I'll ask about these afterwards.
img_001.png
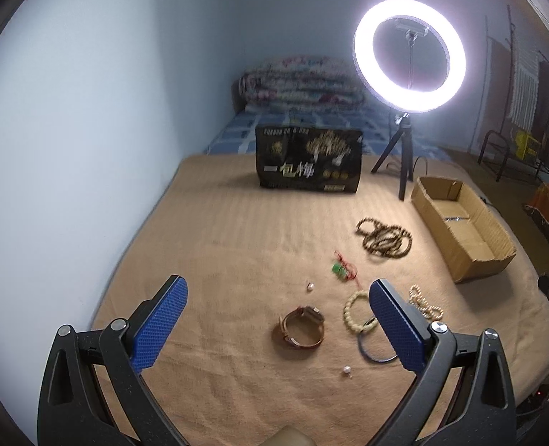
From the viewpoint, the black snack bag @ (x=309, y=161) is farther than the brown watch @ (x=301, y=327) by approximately 200mm.
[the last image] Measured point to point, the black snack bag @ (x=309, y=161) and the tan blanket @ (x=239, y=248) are 243mm apart.
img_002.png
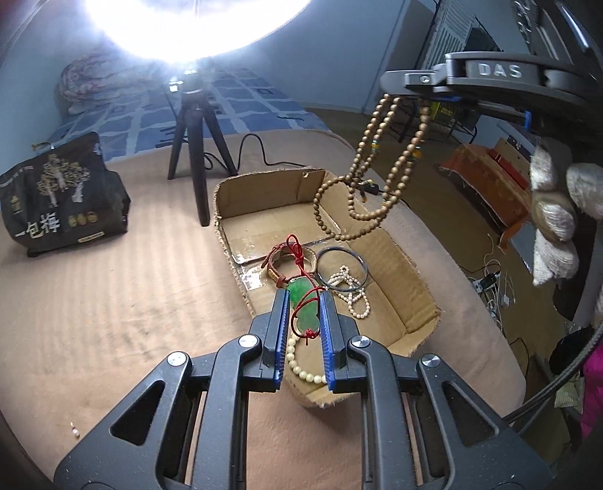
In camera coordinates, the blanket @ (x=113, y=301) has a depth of 194mm.
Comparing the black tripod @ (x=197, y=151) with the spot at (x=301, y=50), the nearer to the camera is the black tripod @ (x=197, y=151).
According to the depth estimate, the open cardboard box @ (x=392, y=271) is 266mm from the camera.
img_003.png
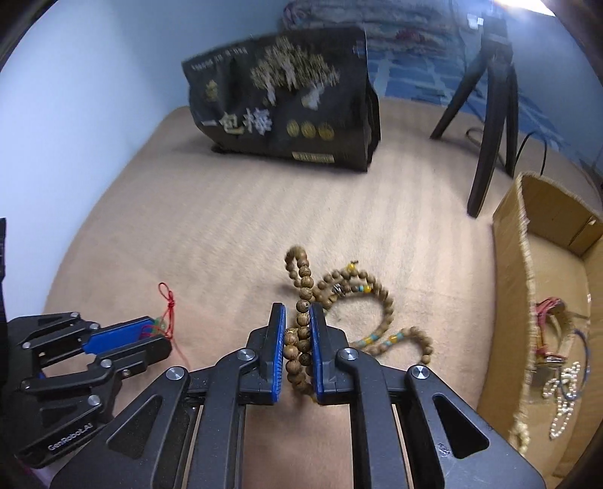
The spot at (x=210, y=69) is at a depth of 197mm.
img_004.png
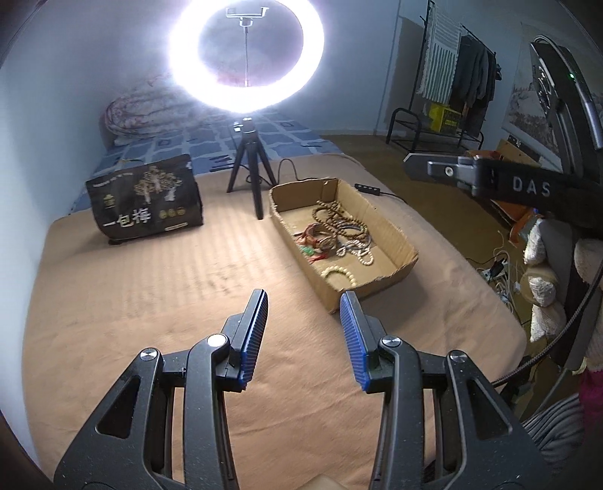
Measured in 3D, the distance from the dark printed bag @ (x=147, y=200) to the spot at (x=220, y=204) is 172mm.
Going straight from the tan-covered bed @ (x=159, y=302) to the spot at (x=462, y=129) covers 2966mm.
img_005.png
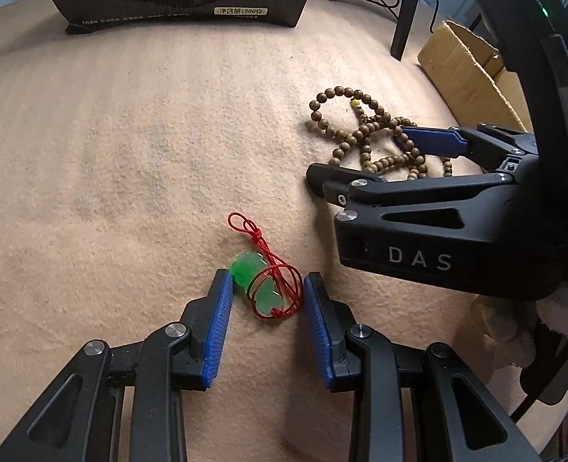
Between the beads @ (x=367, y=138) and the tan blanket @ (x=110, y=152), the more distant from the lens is the beads.
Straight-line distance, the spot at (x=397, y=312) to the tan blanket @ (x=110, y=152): 179mm.
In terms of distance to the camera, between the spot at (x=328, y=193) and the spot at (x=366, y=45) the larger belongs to the spot at (x=366, y=45).
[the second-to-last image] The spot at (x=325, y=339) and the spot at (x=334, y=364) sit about 38mm from each other.
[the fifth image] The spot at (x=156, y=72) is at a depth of 148mm.
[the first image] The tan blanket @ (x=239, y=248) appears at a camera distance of 382mm.
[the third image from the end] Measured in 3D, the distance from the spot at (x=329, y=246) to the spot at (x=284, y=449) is 159mm.
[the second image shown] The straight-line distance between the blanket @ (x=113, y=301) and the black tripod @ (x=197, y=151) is 211mm.
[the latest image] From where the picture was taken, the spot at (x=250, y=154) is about 144mm away.
